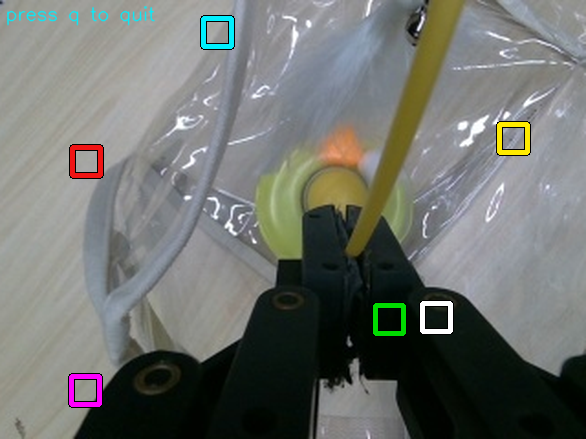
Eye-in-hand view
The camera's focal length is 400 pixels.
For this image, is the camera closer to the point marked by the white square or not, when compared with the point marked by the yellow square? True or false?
true
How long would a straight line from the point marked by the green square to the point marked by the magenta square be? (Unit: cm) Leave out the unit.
29.6
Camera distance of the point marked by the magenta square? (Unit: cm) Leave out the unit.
29.8
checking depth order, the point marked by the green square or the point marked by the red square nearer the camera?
point marked by the green square
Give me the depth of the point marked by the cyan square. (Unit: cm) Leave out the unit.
28.3
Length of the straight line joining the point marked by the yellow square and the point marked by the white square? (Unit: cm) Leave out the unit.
24.1
